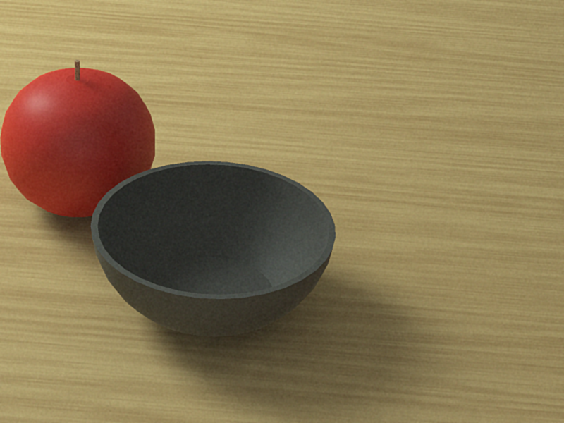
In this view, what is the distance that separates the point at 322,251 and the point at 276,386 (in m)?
0.068

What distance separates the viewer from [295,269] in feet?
2.323

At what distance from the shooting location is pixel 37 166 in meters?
0.720

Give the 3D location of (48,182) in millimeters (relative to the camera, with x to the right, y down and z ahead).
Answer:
(-110, -13, 722)

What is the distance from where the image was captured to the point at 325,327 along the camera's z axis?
69.6cm

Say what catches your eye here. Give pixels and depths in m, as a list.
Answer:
- bowl [212, 245]: 0.731 m

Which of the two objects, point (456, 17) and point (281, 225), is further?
point (456, 17)

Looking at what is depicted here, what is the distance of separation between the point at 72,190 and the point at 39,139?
28mm

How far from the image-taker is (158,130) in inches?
32.80

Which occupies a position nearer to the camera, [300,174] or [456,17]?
[300,174]

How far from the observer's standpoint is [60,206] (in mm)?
733

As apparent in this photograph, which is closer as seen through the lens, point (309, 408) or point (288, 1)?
point (309, 408)

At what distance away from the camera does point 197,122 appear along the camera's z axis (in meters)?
0.842

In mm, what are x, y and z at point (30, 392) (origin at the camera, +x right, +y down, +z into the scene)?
(-106, 76, 647)

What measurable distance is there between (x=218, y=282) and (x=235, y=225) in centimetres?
3.3

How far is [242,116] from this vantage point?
2.790ft

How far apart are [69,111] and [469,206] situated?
0.212 meters

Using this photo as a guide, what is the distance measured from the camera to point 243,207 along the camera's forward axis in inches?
28.80
